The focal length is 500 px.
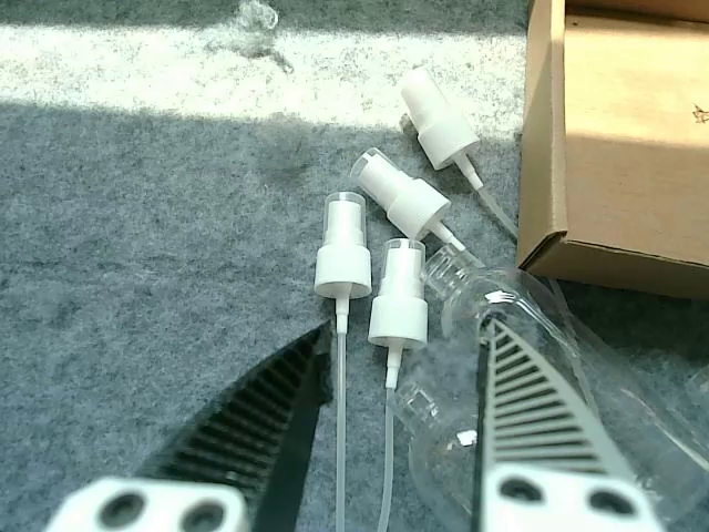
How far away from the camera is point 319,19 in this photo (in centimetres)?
25.6

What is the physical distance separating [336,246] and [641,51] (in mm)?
180

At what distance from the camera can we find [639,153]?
0.225 meters

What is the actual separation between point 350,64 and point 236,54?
57 millimetres

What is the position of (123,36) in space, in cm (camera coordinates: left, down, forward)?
(11.7, -11.7, 25.6)

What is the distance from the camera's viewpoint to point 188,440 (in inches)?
3.61

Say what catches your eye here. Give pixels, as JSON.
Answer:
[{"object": "capless bottle", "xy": [471, 300]}]

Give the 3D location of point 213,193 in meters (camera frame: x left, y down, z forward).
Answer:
(0.064, -0.032, 0.227)

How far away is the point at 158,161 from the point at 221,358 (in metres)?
0.098

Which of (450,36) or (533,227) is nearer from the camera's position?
(533,227)

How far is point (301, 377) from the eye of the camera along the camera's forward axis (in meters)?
0.115

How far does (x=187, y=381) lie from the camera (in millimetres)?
201

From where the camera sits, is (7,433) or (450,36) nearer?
(7,433)

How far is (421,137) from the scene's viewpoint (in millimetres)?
218

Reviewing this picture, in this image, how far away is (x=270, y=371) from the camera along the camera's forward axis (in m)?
0.116

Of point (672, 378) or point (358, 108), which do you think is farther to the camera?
point (358, 108)

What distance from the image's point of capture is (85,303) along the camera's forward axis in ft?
0.696

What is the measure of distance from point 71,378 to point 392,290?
13.4cm
